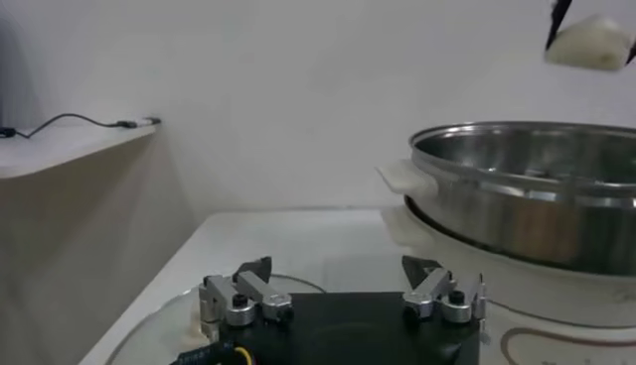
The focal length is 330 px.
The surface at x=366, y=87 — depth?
about 26.0 inches
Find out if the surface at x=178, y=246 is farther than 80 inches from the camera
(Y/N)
N
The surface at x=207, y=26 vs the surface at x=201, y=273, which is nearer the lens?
the surface at x=201, y=273
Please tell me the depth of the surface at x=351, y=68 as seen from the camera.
about 25.6 inches
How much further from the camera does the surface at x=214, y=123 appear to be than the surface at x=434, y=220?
about 14.6 inches
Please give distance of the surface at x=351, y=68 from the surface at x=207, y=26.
about 11.6 inches
